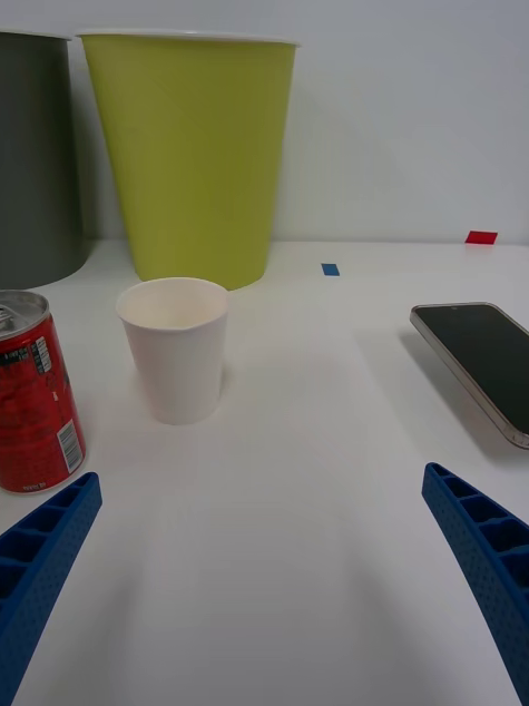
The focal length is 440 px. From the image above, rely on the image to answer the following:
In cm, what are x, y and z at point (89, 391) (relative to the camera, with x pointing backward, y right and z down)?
(-32.6, -13.1, 2.9)

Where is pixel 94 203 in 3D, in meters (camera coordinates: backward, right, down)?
(-0.578, -0.227, -0.200)

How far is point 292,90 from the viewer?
51.3 centimetres

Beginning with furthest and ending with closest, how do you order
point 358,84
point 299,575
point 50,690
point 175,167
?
point 358,84
point 175,167
point 299,575
point 50,690

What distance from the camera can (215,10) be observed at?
18.24 inches

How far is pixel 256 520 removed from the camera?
0.239m

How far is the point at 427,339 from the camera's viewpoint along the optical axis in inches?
13.56

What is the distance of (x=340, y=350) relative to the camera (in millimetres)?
386

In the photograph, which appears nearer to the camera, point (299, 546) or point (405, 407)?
point (299, 546)

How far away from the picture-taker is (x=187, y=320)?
0.309m

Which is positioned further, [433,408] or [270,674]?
[433,408]

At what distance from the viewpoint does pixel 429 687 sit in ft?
0.577

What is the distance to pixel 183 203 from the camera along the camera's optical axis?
0.414 metres

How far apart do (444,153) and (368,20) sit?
184mm

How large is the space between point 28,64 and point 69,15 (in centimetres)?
14.6

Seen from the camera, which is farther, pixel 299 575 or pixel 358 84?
pixel 358 84

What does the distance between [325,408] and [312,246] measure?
13.56 inches

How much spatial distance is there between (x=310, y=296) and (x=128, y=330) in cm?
25.9

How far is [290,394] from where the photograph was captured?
0.332 m

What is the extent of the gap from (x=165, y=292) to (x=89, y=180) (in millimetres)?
354

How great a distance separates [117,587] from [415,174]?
58.3 cm

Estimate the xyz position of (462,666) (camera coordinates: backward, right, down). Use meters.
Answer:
(-0.182, 0.084, 0.132)

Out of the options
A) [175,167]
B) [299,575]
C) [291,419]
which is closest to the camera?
[299,575]
